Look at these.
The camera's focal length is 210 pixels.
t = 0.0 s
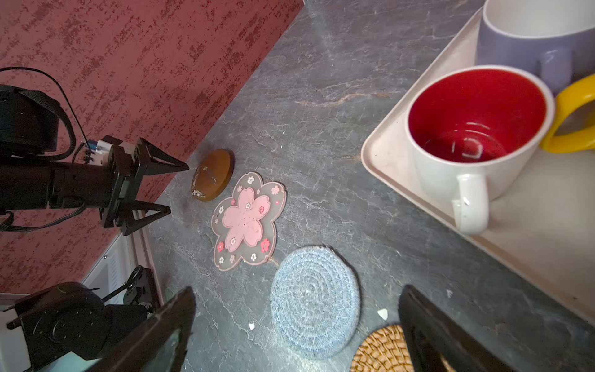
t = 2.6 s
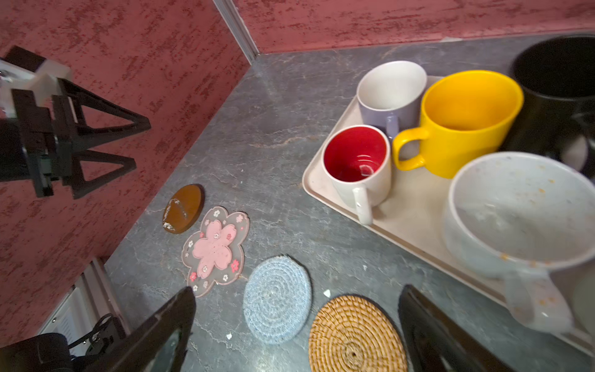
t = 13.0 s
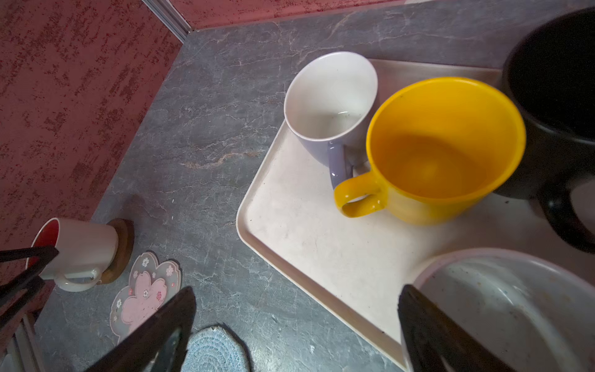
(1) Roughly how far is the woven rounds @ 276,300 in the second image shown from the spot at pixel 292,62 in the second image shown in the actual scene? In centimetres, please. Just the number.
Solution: 55.1
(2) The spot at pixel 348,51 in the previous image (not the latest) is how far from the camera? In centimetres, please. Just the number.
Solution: 50.3
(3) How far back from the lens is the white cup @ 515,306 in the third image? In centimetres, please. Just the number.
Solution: 15.5
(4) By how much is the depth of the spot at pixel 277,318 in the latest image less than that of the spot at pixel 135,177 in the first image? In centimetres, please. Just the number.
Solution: 5.3
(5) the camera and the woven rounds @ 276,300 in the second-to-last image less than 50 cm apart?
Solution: yep
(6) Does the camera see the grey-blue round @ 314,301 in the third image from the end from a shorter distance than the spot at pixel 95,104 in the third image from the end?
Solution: yep
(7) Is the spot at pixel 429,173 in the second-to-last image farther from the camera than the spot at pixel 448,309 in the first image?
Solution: yep
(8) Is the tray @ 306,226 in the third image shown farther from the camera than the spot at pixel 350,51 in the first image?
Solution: nope
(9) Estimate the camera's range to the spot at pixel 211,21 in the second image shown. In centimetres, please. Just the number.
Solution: 61.3
